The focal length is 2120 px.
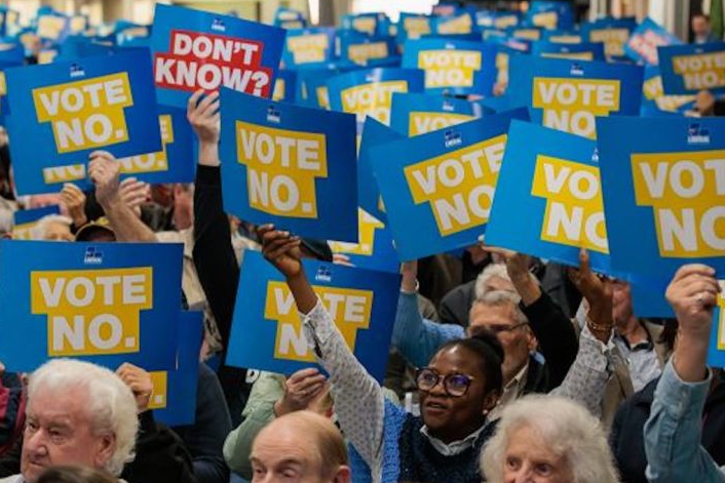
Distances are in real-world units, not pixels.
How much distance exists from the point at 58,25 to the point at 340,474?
2467 cm

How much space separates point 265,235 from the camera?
244 inches

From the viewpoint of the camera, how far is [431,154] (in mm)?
7563

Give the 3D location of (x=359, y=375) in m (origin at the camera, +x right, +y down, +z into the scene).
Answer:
(-0.01, 0.37, 5.76)

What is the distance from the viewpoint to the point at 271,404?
6.63m

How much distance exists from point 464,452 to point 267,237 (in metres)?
0.93

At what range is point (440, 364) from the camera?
5842 mm

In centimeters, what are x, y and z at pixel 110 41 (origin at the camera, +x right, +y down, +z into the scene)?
(-274, -218, 2300)

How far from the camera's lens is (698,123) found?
17.8 ft

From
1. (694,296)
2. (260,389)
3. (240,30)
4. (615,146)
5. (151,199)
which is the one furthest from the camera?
(151,199)

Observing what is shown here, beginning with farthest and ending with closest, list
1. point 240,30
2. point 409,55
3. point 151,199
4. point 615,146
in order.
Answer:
point 409,55, point 151,199, point 240,30, point 615,146

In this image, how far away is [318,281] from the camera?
21.6 feet

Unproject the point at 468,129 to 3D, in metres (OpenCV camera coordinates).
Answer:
(0.38, -0.40, 7.59)

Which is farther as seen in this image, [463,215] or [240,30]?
[240,30]

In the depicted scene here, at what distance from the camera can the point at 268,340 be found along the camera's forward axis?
6647mm

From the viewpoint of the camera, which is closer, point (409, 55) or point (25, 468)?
point (25, 468)

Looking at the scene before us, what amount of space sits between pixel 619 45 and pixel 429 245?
16.7 metres

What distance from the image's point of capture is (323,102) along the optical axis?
13.5 meters

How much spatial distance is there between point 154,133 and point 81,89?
0.36 meters

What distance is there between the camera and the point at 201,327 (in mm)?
6446

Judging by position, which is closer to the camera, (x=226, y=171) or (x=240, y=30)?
(x=226, y=171)

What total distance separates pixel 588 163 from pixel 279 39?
2.59 m

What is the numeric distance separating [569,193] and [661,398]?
7.92ft
